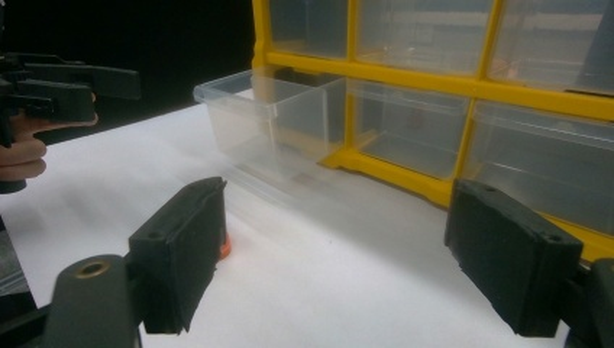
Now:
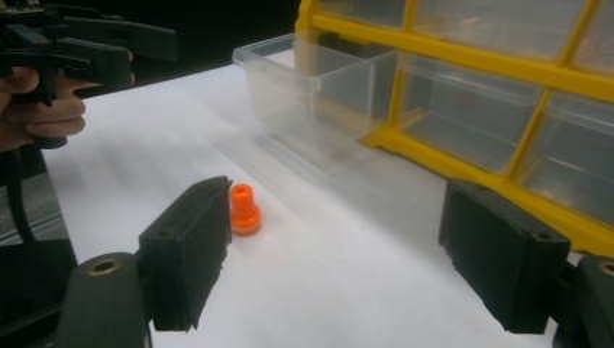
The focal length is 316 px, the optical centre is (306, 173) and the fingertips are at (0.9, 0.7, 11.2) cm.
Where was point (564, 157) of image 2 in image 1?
[502, 160]
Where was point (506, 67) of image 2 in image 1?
[437, 84]
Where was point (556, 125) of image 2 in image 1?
[490, 132]
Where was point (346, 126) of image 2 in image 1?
[307, 151]
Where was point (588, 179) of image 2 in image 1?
[527, 177]
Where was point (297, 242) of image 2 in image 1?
[267, 261]
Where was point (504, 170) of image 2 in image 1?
[451, 176]
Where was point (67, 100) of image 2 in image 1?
[27, 142]
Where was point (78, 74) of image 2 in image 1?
[40, 113]
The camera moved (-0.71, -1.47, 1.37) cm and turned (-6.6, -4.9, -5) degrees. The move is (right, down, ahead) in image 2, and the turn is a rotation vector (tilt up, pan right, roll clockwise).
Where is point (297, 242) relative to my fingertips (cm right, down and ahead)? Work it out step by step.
Same point in image 1: (267, 261)
Lens distortion: small
With the camera's turn undone = (267, 261) rotated by (6.6, 4.9, 5) degrees = (289, 220)
Parallax in y = 220 - 242 = -22 px
Pixels from centre = 220 - 173 = 47 px
Depth = (focal length × move down - pixels from centre × move ahead) / parallax = (316 × (-1.47) - 47 × 1.37) / (-22) = (-464.52 - 64.39) / (-22) = -528.91 / (-22) = 24.0 cm
Right of the camera = (x - centre x) × depth / focal length = (297 - 306) × 24.0 / 316 = -0.7 cm
Down from the camera = (y - centre y) × depth / focal length = (242 - 173) × 24.0 / 316 = 5.2 cm
From the fingertips = (right, down, depth) - fingertips = (-0.7, 5.2, 24.0) - (0.9, 0.7, 11.2) = (-1.6, 4.5, 12.8) cm
If I closed now, would that point be between the fingertips? no
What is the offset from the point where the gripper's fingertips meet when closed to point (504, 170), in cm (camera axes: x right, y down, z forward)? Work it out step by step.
Same point in image 1: (451, 176)
Lens distortion: small
With the camera's turn undone = (451, 176) rotated by (6.6, 4.9, 5) degrees = (486, 153)
Parallax in x = 486 - 504 = -18 px
Pixels from centre = 486 - 306 = 180 px
Depth = (focal length × move right - pixels from centre × move ahead) / parallax = (316 × (-0.71) - 180 × 1.37) / (-18) = (-224.36 - 246.6) / (-18) = -470.96 / (-18) = 26.2 cm
Right of the camera ≈ 16.6 cm
Down from the camera ≈ -0.3 cm
From the fingertips = (right, down, depth) - fingertips = (16.6, -0.3, 26.2) - (0.9, 0.7, 11.2) = (15.7, -1.0, 15.0) cm
If I closed now, would that point be between the fingertips? no
